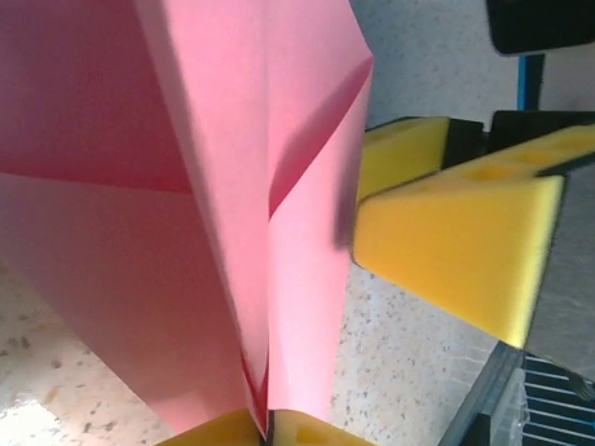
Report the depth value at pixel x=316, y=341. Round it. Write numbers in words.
Twelve centimetres

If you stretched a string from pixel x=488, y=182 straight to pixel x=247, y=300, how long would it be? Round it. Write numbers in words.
Six centimetres

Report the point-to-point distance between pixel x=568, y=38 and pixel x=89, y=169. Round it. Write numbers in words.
Fourteen centimetres

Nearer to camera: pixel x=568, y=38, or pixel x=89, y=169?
Pixel x=89, y=169

